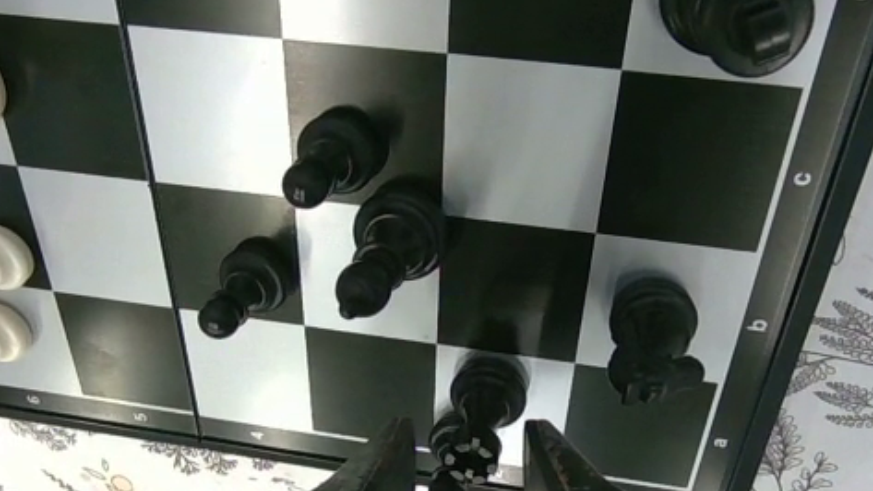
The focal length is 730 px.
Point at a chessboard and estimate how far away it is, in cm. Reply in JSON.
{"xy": [167, 43], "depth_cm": 13.9}
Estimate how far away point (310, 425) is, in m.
0.186
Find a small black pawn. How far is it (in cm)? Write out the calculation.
Location: (340, 144)
Endpoints: (300, 131), (359, 189)
Size in the image = √((359 - 300)² + (189 - 131)²) = 83 px
Physical size ≈ 1.6 cm
Depth = focal length · physical size / size in the image = 730 · 1.6 / 83 = 14.1 cm
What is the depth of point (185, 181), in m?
0.154
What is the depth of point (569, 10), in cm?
12.4
